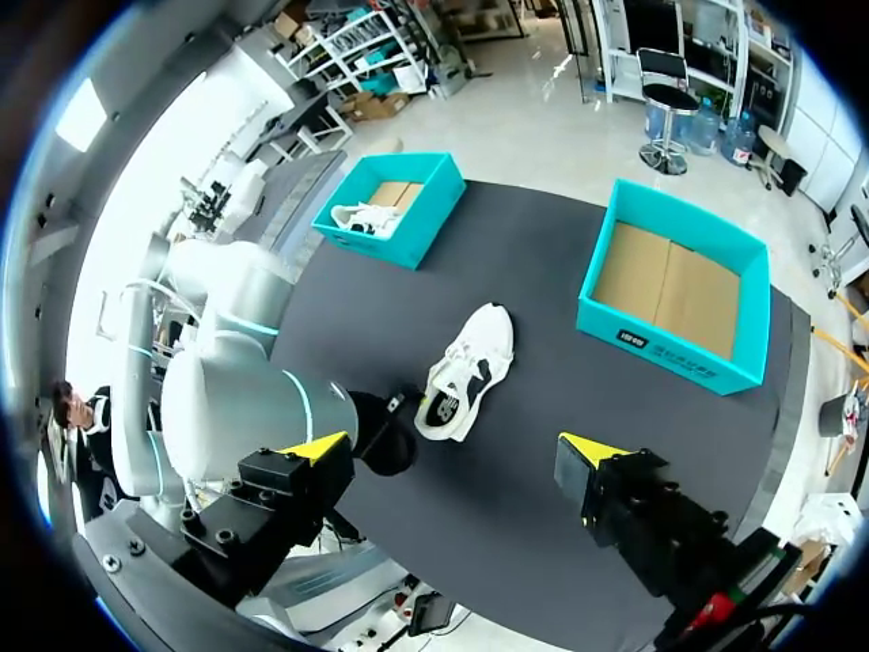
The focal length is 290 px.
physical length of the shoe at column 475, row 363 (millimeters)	282
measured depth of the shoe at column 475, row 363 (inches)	20.0
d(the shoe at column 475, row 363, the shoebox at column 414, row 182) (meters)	0.662
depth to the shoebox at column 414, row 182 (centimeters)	83.6
